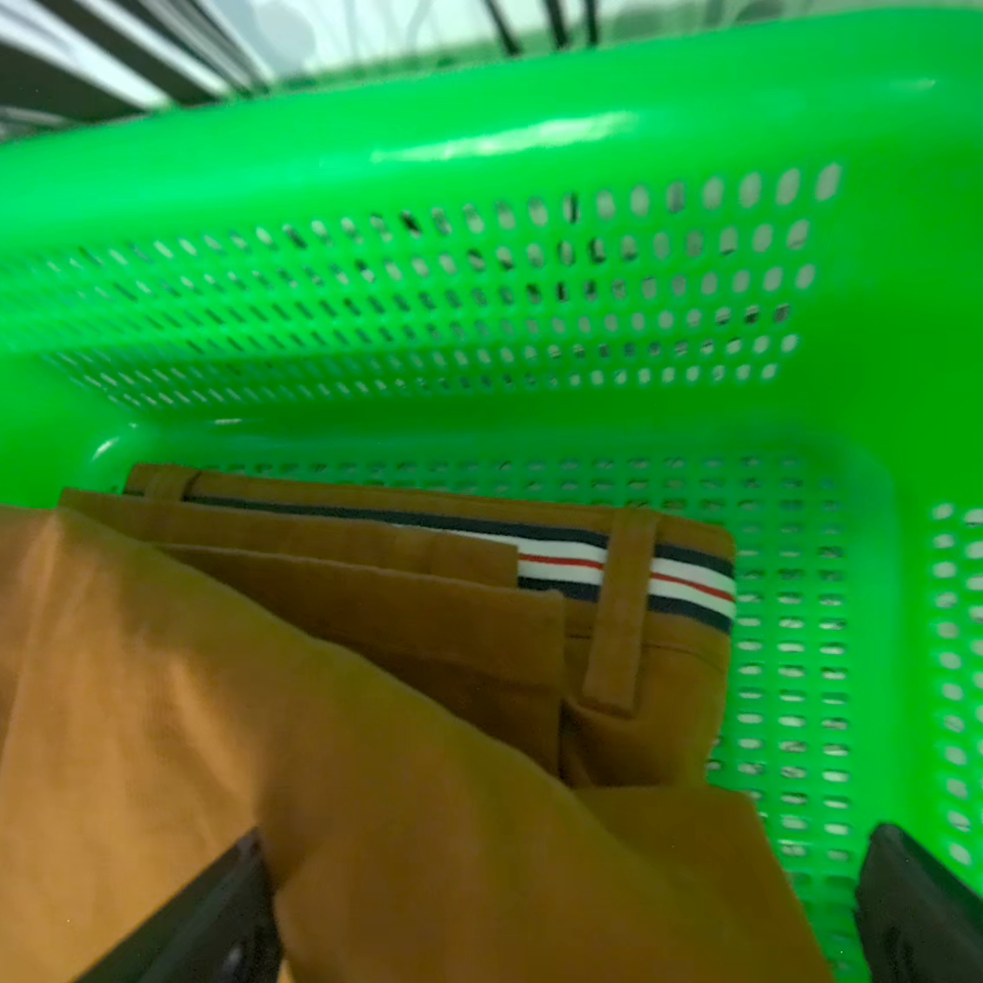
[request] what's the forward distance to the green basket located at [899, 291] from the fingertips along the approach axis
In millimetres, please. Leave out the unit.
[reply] 86
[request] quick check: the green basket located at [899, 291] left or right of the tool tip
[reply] right
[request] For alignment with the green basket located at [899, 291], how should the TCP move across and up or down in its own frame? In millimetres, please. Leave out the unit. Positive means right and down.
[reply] (77, -71)
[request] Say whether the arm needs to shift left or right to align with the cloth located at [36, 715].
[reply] left
